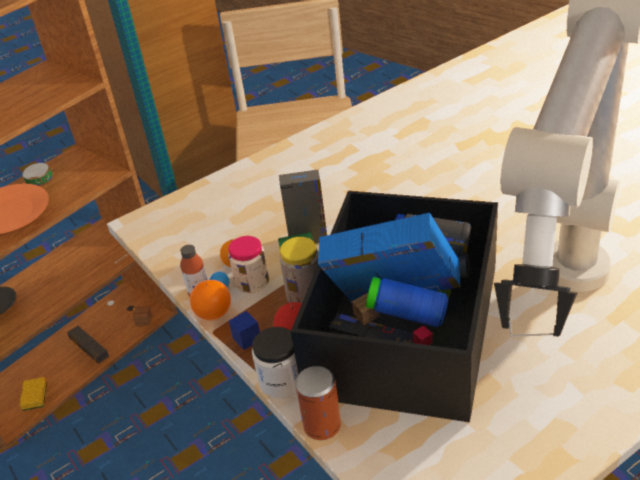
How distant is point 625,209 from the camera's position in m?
1.783

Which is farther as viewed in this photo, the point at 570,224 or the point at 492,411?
the point at 570,224

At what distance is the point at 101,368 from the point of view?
9.076 feet

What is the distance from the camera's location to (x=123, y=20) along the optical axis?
8.940ft

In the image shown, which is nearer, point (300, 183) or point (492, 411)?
point (492, 411)

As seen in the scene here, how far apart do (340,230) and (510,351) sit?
0.393 m

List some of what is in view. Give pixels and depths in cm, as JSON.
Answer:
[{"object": "can", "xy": [318, 402], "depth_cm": 132.7}]

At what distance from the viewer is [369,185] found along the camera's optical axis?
6.395 feet

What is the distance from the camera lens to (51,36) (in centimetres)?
240.7

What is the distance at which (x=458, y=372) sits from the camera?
1.318 m

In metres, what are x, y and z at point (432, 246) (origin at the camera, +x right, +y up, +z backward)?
(0.190, -0.011, -1.382)

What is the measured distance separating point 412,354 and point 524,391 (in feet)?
0.819

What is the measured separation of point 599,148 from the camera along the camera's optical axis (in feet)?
4.646

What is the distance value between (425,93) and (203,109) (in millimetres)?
1241

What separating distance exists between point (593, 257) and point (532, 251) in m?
0.469

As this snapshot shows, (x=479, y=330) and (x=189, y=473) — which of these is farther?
(x=189, y=473)

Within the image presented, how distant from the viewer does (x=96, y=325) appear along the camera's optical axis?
9.621 feet

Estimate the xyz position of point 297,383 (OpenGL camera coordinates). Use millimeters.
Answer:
(-37, -235, -1338)
